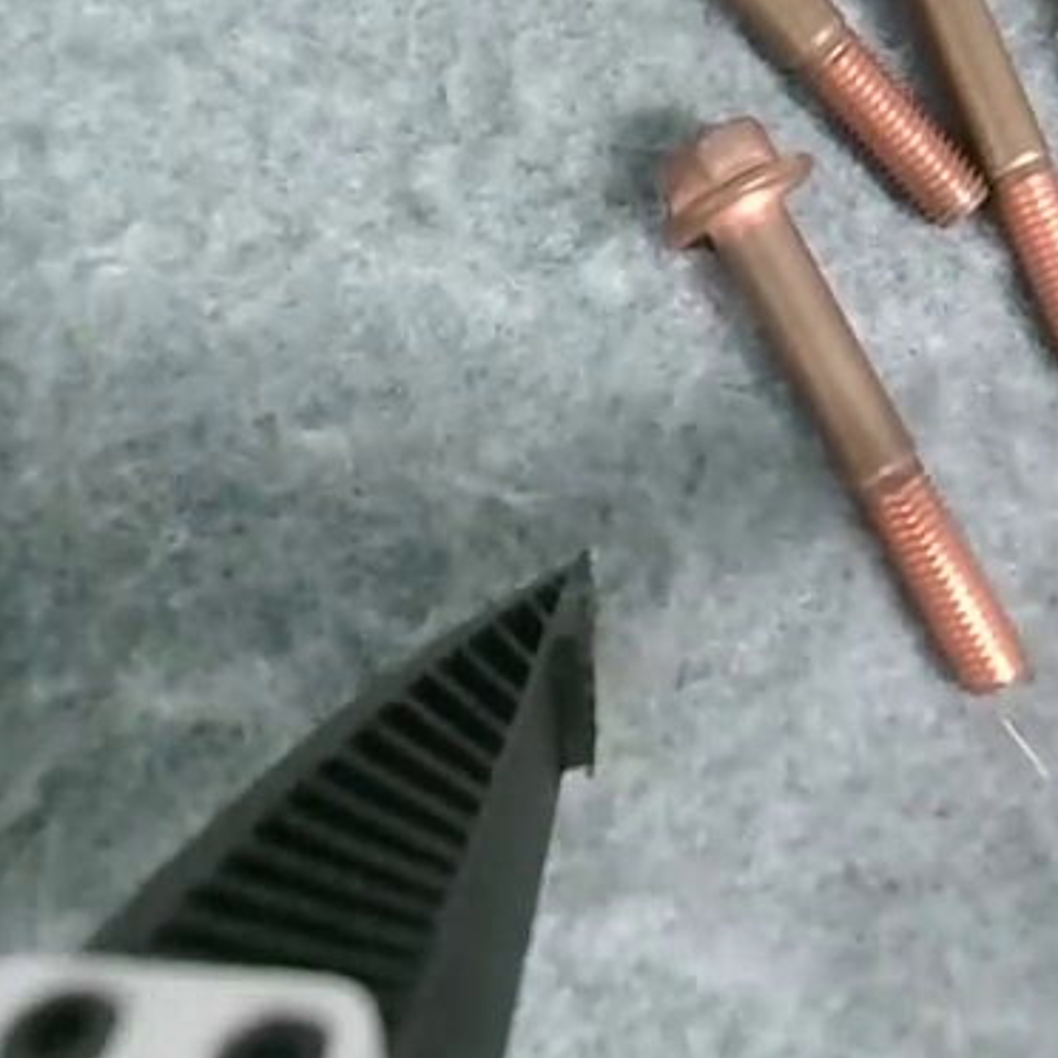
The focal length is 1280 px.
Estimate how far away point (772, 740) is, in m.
0.150
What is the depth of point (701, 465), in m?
0.157
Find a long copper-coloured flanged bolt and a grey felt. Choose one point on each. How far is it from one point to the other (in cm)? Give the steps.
Long copper-coloured flanged bolt: at (726, 180), depth: about 15.4 cm
Grey felt: at (228, 305), depth: about 14.9 cm
Gap across the image: about 6.0 cm
Depth gap = 15.4 - 14.9 = 0.5 cm
Distance = sqrt(gap across the image^2 + depth gap^2) = sqrt(6.0^2 + 0.5^2) = 6.0 cm
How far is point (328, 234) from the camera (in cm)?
15.4
